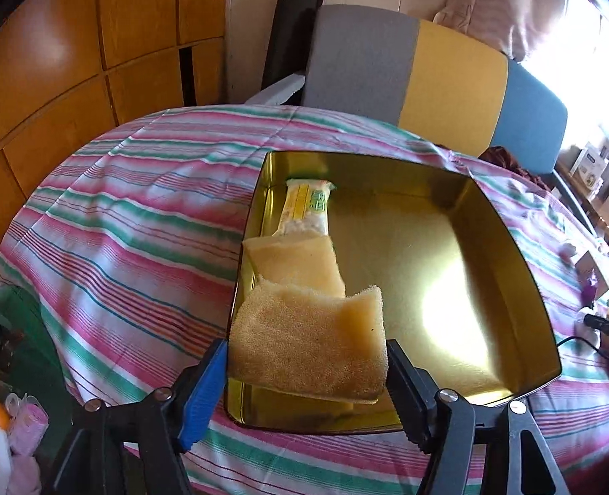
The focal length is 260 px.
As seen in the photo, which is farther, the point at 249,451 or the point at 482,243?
the point at 482,243

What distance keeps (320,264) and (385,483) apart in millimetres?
169

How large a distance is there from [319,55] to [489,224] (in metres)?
0.893

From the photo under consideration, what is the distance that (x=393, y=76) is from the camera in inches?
29.81

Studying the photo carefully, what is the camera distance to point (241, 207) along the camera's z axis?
295 mm

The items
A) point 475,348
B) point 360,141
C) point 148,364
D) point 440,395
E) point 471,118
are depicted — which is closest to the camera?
point 440,395

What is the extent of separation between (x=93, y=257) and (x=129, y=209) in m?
0.087

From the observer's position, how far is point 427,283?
23.9 centimetres

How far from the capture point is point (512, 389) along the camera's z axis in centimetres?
16.2

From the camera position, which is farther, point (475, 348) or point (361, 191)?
point (361, 191)

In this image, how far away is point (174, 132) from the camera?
44.0 centimetres

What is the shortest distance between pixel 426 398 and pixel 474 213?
12.15 inches

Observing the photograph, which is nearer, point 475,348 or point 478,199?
point 475,348

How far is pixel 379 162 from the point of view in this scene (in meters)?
0.299

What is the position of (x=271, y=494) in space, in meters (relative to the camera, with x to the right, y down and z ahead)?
(-0.023, 0.168, 0.115)

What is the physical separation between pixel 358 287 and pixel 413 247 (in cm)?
9.0

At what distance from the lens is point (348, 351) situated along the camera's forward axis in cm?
9.5

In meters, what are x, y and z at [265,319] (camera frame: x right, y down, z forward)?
(-0.017, 0.031, 0.109)

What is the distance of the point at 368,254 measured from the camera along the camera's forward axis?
257mm

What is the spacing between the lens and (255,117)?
1.537 feet

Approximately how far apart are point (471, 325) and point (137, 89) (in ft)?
3.457

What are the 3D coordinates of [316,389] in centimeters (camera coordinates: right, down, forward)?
(0.5, 5.5, 9.0)

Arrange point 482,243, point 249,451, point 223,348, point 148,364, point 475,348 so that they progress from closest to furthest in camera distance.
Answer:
point 223,348 < point 249,451 < point 148,364 < point 475,348 < point 482,243
